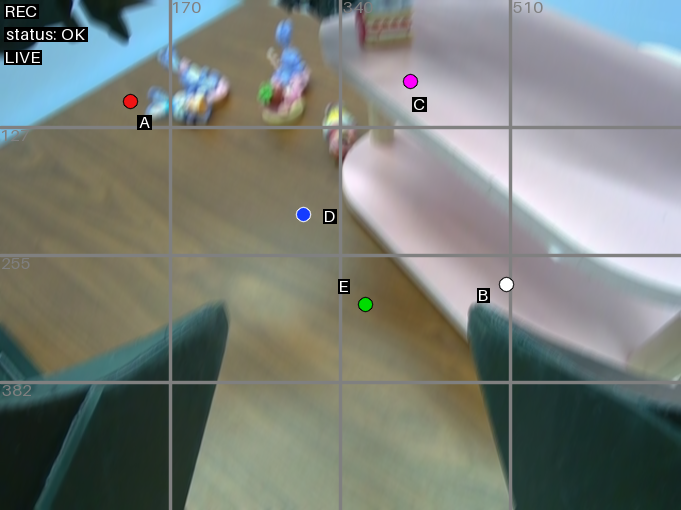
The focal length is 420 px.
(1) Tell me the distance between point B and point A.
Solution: It comes to 63.6 centimeters.
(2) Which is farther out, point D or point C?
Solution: Point D is further away.
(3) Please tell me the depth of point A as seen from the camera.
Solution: I'd say 66.7 centimeters.
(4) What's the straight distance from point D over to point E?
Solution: Approximately 14.1 centimeters.
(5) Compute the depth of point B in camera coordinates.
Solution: It's 38.4 centimeters away.
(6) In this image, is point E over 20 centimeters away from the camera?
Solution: Yes.
